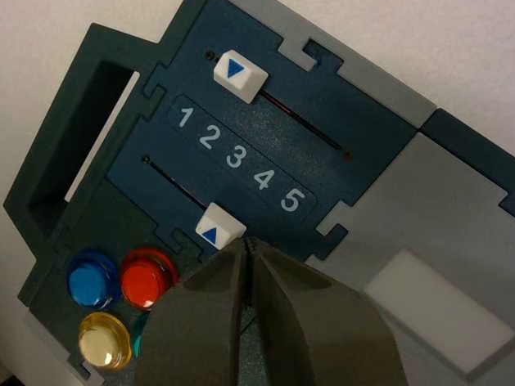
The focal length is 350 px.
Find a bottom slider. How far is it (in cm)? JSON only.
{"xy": [219, 226], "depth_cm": 14.3}
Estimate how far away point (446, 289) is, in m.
0.132
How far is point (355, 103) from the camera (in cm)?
13.3
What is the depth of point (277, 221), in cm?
14.9
